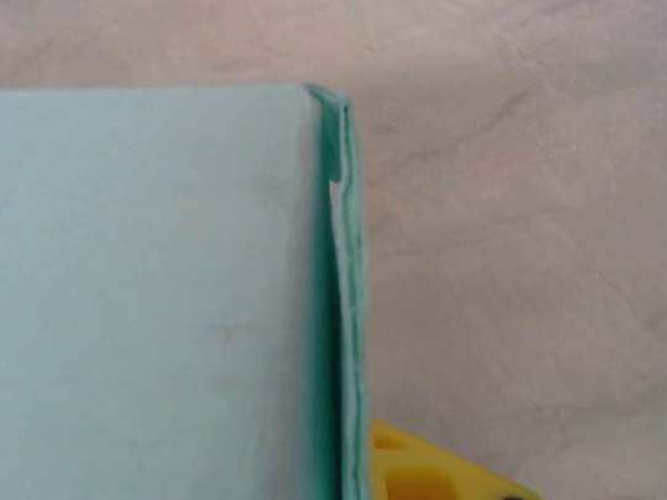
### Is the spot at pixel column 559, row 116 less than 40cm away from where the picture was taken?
yes

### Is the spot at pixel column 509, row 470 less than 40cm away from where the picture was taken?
yes

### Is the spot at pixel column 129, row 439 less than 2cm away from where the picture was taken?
no

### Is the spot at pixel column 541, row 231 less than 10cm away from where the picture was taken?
no

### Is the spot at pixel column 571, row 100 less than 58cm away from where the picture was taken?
yes

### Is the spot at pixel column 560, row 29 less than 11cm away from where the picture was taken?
no

